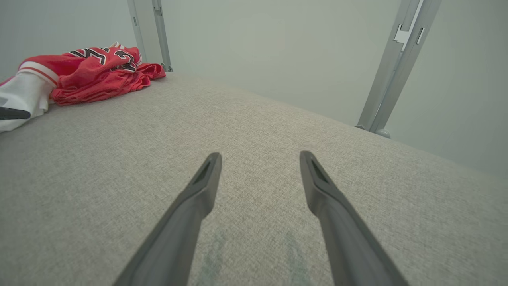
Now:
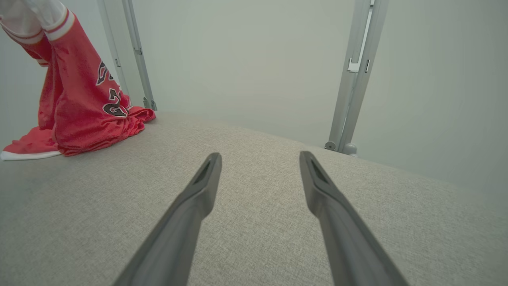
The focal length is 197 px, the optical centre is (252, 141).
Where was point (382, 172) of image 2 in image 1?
[437, 161]
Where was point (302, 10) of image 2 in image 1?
out of view
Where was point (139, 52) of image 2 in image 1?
[159, 13]
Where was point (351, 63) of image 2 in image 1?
[400, 30]
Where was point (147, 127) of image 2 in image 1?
[153, 84]
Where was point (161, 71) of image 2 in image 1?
[179, 35]
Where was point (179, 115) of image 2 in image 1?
[191, 76]
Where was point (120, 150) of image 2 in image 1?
[117, 104]
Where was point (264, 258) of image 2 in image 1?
[273, 258]
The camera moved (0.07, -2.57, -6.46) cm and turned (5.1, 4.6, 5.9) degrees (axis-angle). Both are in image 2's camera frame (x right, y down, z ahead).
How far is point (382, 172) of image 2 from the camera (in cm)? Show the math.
In image 1: (437, 161)
Lens distortion: too large to triangulate
Estimated depth: about 31.9 cm
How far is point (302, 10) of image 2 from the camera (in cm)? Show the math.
In image 1: out of view, so can't triangulate
Estimated depth: about 56.4 cm
